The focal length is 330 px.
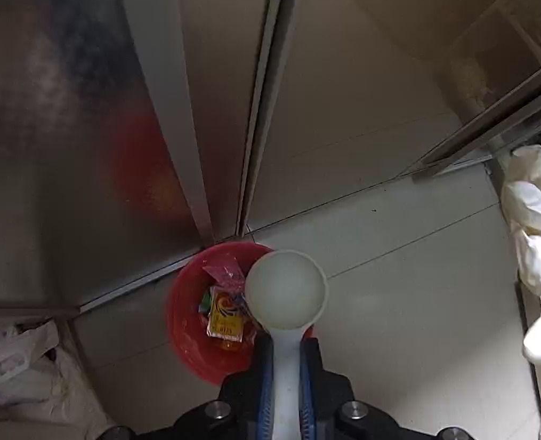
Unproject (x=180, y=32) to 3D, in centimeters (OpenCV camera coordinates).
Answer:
(-3.9, -8.3, 12.2)

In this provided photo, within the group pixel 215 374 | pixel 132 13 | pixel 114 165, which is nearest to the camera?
pixel 132 13

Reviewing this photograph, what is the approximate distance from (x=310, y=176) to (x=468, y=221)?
565 millimetres

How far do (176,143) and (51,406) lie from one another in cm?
51.8

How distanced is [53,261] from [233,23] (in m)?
0.314

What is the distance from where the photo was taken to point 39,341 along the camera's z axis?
1.426ft

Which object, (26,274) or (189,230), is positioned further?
(189,230)

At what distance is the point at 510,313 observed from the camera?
2.397ft

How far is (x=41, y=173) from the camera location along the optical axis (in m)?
0.165

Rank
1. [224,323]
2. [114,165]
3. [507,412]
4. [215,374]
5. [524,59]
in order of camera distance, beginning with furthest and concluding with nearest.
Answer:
[507,412] → [224,323] → [215,374] → [524,59] → [114,165]

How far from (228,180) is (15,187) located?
0.217 meters

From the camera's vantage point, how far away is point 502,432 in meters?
0.631

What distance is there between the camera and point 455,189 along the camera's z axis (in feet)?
2.609

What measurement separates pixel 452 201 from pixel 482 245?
6.05 inches

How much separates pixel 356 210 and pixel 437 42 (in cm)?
54.1

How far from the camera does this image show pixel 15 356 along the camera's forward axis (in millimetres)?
374

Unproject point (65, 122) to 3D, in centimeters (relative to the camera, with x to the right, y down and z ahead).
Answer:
(-10.5, -5.3, 13.9)

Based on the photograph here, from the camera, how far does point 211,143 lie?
0.805 feet

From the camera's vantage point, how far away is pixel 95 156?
0.182 metres

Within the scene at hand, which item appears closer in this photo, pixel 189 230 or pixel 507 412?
pixel 189 230

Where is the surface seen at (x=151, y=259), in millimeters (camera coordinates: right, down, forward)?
(-196, 61, 507)

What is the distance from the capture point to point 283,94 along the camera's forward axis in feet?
0.732

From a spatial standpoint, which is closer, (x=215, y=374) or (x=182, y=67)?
(x=182, y=67)
